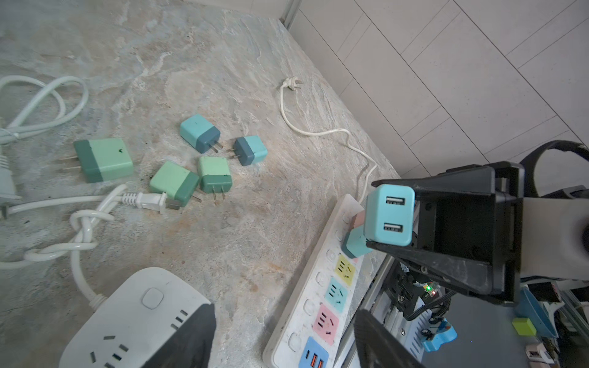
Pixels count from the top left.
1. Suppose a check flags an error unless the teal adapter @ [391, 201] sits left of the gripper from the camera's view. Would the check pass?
no
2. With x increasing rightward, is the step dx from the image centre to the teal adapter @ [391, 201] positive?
yes
